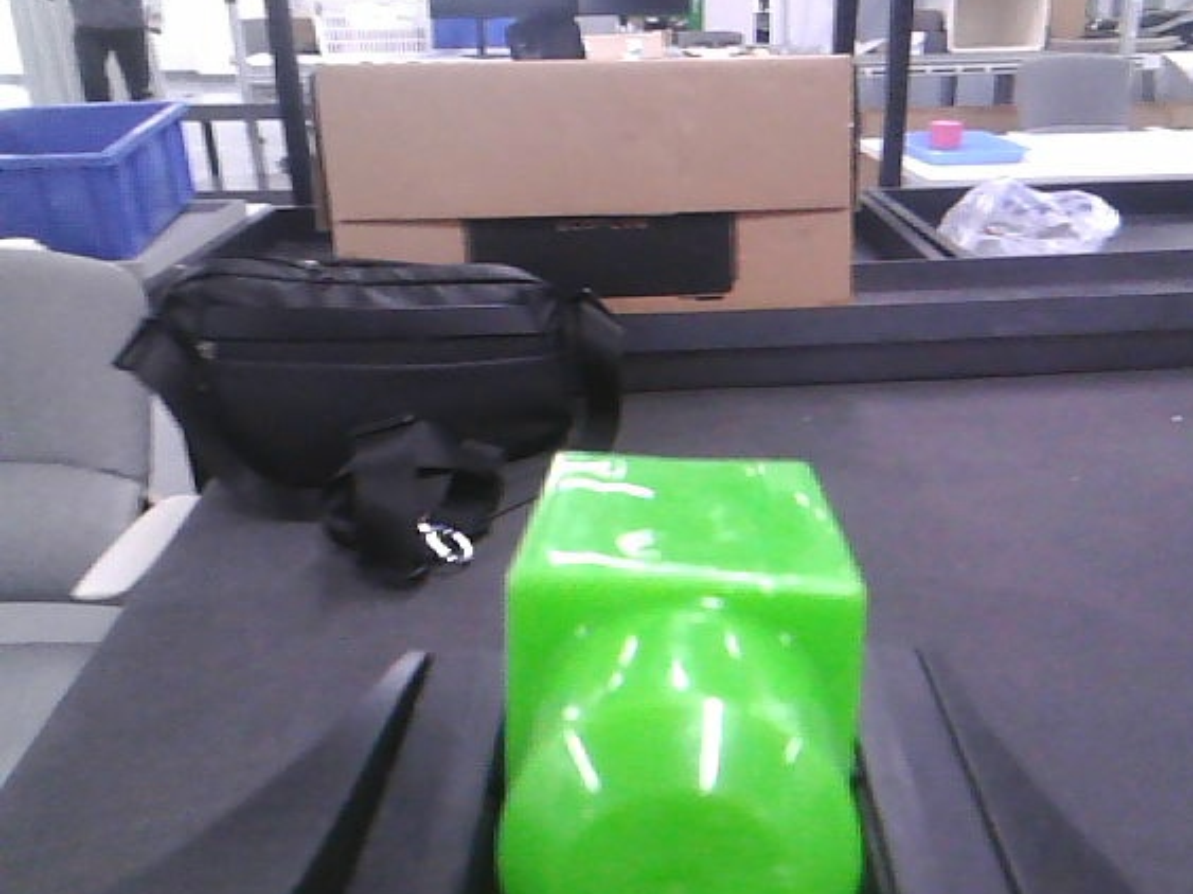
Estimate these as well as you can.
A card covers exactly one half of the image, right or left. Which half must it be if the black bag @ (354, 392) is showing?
Right.
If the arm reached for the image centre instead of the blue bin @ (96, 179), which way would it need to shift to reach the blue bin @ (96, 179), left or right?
Left.
